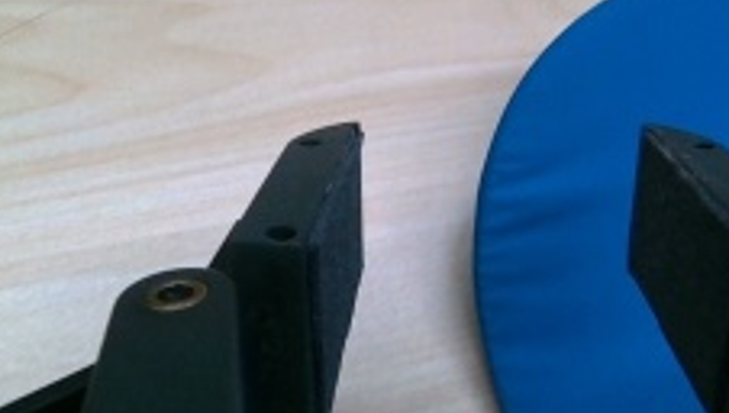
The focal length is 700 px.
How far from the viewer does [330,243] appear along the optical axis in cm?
8.8

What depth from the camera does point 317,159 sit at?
0.326 feet

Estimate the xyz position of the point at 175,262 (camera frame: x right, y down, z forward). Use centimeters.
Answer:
(-3.7, 1.1, 14.6)

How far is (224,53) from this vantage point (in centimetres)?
17.6

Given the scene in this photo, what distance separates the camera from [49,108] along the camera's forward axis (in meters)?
0.164

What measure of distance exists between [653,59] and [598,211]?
3.5 centimetres

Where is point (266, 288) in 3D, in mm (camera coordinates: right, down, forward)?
(-11, 9, 80)

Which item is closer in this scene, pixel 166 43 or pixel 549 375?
pixel 549 375

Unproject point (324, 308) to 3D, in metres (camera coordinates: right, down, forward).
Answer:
(-0.004, 0.012, 0.083)

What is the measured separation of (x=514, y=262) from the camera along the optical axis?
13.7 cm

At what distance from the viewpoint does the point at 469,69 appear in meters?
0.179

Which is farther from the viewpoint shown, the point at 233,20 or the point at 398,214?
the point at 233,20

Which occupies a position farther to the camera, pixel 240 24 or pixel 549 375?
pixel 240 24

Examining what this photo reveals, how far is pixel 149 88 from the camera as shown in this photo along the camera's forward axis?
0.169 meters

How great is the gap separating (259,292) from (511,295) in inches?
2.73

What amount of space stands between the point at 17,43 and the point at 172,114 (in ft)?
0.136

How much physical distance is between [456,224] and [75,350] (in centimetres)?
7.8

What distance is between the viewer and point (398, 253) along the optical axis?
150 mm

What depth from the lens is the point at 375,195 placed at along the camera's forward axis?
0.515 feet

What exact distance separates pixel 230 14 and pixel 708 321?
0.466ft

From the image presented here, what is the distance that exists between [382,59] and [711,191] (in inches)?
4.30

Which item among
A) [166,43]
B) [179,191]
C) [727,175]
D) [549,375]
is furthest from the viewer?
[166,43]

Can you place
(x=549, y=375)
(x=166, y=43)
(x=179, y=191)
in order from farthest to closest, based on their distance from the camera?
(x=166, y=43)
(x=179, y=191)
(x=549, y=375)
